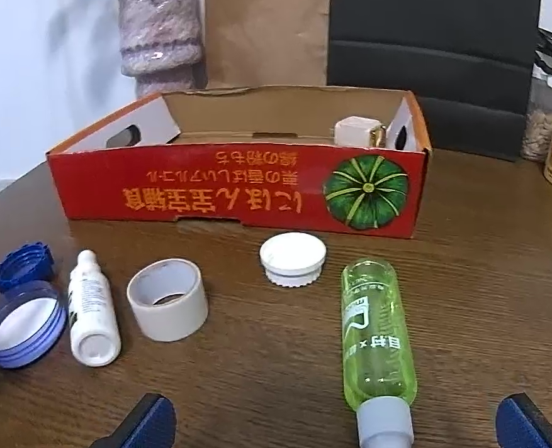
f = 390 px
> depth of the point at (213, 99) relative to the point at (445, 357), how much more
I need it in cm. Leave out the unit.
30.7
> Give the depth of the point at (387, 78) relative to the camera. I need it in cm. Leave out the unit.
43.5
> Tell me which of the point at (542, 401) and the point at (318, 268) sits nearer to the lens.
point at (542, 401)
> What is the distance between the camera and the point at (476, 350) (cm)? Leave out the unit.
17.8
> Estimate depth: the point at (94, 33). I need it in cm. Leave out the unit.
65.9
